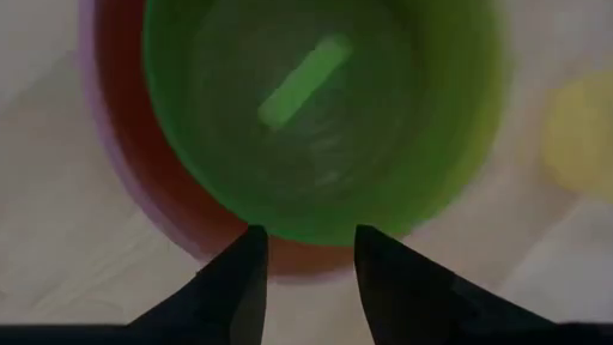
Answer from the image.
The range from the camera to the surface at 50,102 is 202 mm.
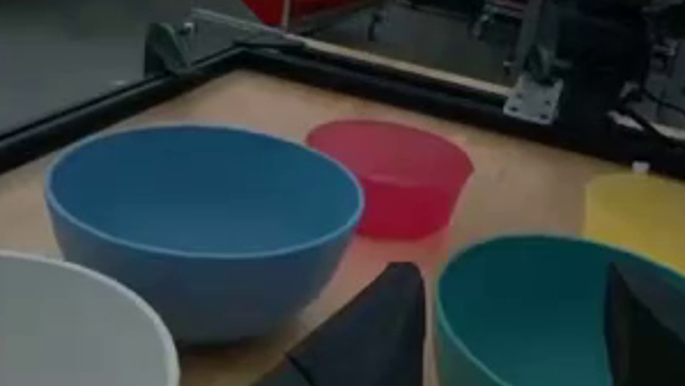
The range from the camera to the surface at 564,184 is 639 mm.
